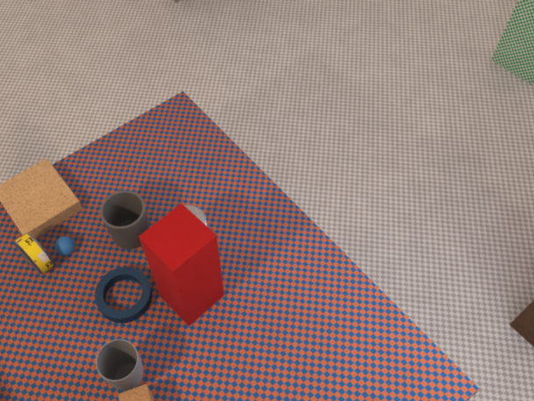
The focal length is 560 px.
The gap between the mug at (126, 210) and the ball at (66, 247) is 7cm.
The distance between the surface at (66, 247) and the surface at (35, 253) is 7cm.
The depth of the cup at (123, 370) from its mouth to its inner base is 9cm.
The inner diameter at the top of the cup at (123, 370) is 7cm.
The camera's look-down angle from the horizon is 56°.
